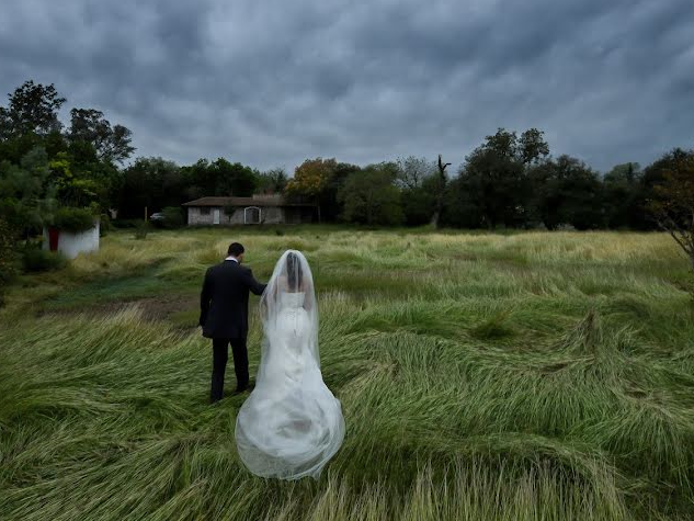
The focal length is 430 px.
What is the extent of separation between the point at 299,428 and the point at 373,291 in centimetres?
621

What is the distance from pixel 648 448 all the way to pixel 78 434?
14.0ft

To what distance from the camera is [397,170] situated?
60934 millimetres

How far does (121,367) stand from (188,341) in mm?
1017

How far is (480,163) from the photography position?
3979 cm

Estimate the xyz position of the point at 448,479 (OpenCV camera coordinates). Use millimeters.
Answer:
(668, 1424, 2867)

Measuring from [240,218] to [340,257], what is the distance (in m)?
34.6

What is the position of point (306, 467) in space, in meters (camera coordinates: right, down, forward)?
(-0.26, 1.37, 2.94)

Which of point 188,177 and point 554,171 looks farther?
point 188,177

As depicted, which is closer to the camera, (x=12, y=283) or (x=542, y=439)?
(x=542, y=439)

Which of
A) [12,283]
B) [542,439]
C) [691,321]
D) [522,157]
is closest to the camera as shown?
[542,439]

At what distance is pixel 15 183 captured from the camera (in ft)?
43.2

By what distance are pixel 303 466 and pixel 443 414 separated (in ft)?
4.50

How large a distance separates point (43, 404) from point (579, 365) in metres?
5.03

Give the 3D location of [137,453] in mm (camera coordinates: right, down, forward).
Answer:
(-1473, 1355, 3151)

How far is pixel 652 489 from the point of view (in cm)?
275

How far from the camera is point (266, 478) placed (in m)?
2.89

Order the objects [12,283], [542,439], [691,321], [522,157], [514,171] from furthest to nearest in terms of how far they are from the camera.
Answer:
[522,157]
[514,171]
[12,283]
[691,321]
[542,439]

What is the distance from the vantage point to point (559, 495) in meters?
2.63

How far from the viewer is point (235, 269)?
4.32 meters

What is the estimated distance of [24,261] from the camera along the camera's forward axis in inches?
501

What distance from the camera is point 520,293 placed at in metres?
8.23

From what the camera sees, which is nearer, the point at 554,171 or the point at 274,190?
the point at 554,171
